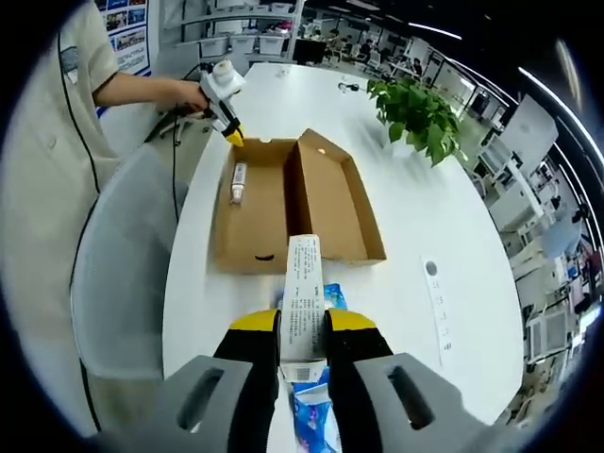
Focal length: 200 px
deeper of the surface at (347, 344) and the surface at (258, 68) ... the surface at (258, 68)
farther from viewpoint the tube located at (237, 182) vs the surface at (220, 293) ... the tube located at (237, 182)
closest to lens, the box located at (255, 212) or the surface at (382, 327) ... the surface at (382, 327)
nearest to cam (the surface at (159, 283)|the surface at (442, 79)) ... the surface at (159, 283)
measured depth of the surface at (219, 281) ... 33 centimeters
